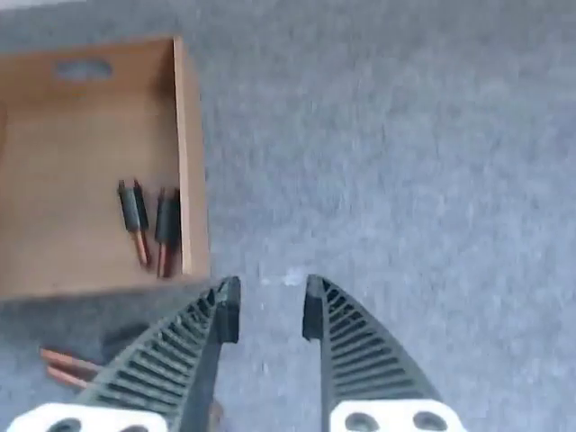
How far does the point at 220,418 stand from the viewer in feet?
1.013

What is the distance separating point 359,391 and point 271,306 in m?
0.249

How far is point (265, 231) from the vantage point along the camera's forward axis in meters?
0.342

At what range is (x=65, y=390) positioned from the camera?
320 millimetres

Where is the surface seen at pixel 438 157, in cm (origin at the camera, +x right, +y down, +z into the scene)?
(12.5, -5.1, 35.0)

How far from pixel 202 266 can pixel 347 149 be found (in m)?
0.159

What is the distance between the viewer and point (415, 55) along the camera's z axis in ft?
1.234

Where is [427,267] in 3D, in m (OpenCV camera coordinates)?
(0.108, 0.041, 0.328)

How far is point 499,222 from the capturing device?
1.096 feet

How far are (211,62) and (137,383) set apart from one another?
0.356 m

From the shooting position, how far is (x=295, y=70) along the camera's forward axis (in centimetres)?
37.9

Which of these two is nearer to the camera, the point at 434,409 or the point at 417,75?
the point at 434,409

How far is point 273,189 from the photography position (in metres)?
0.351

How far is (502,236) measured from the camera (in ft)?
1.087

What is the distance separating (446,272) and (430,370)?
77 millimetres

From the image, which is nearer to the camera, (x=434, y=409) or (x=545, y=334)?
(x=434, y=409)

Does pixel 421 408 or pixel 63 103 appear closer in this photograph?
pixel 421 408

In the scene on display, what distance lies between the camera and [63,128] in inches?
14.74

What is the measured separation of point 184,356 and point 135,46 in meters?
0.297

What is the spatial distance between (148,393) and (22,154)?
372mm

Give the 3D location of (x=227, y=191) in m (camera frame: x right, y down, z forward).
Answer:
(-0.058, -0.022, 0.353)
